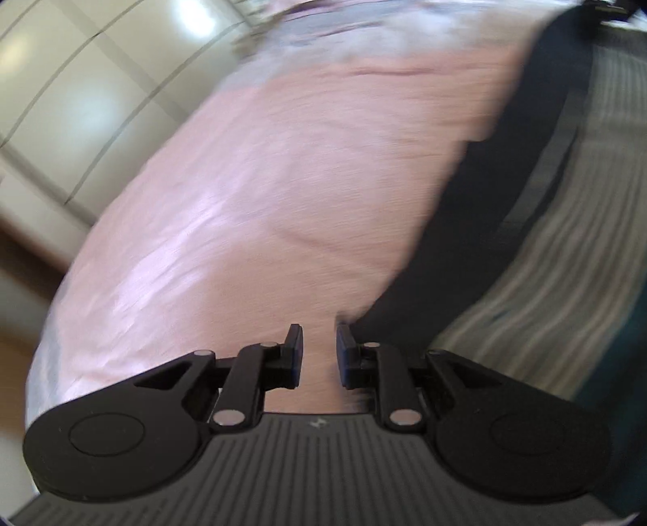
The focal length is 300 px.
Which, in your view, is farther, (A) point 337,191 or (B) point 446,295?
(A) point 337,191

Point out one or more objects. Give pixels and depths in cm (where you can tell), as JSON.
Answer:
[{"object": "dark navy band", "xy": [506, 170]}, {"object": "pink bedspread", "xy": [282, 182], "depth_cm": 34.7}, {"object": "striped garment", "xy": [538, 275]}]

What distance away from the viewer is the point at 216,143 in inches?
23.26

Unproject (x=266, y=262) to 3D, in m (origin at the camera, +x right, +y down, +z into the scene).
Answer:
(-0.048, -0.003, 0.281)

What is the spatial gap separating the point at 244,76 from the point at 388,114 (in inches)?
30.92

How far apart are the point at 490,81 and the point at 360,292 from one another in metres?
0.28

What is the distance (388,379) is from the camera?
0.08 metres

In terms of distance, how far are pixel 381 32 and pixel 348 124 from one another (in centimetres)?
36.4

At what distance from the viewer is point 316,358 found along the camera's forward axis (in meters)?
0.20

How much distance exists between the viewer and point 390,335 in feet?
0.56

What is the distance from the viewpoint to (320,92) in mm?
451

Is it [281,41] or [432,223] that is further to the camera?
[281,41]

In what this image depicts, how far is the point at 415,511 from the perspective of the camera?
3.6cm

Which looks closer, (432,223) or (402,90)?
(432,223)

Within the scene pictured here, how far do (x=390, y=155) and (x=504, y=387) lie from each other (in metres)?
0.25

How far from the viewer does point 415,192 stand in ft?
0.76

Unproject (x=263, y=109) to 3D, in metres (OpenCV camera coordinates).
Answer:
(-0.111, -0.319, 0.553)

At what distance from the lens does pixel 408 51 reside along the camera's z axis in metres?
0.39
